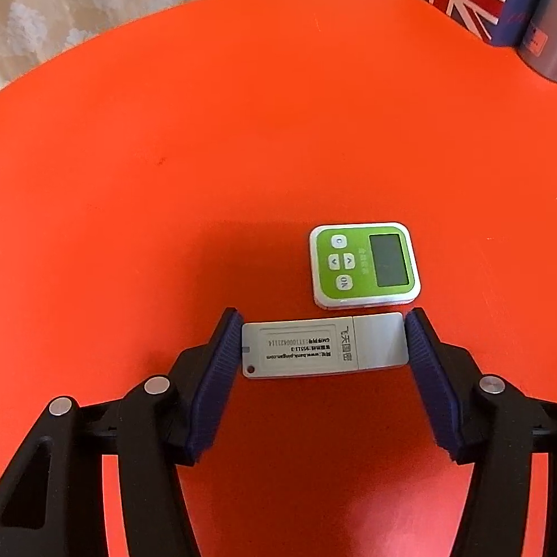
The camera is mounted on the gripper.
What's the minimum gripper opening that fits around the green timer at (x=360, y=263)?
A) 10.3 centimeters B) 4.8 centimeters
Answer:
B
How far away does the green timer at (x=360, y=263) sit from the point where this was shot?
A) 15.3 centimeters B) 25.8 centimeters
Answer:
A
